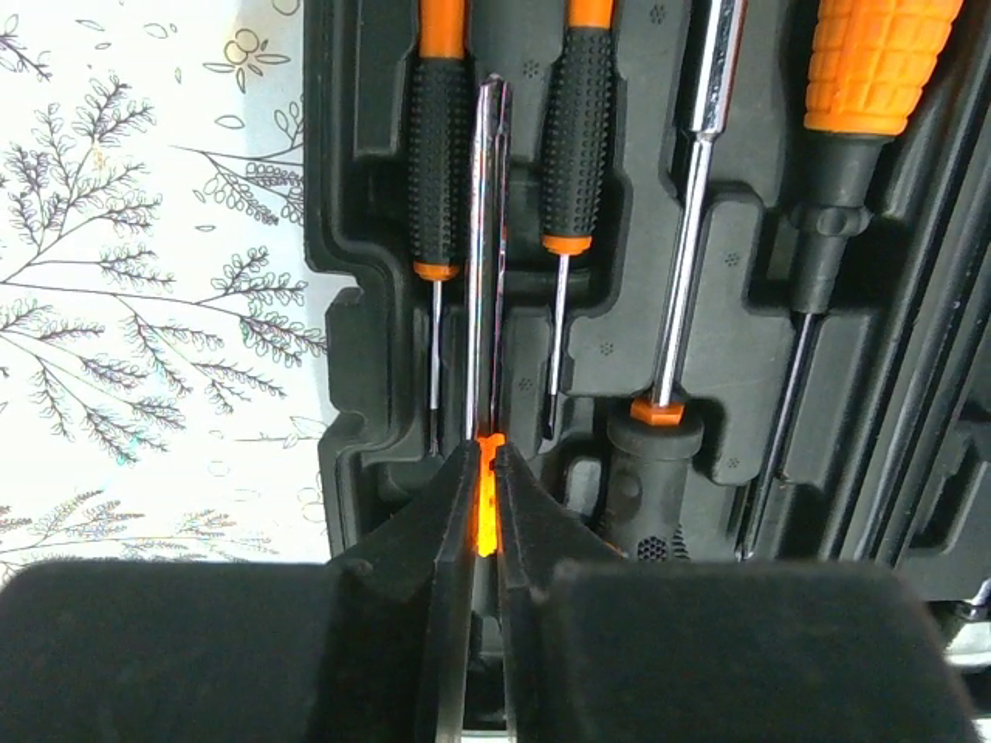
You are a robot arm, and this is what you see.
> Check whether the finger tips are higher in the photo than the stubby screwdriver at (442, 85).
no
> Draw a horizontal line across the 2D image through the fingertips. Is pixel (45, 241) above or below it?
above
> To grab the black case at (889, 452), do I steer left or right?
right
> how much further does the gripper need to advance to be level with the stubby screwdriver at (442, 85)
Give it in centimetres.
4
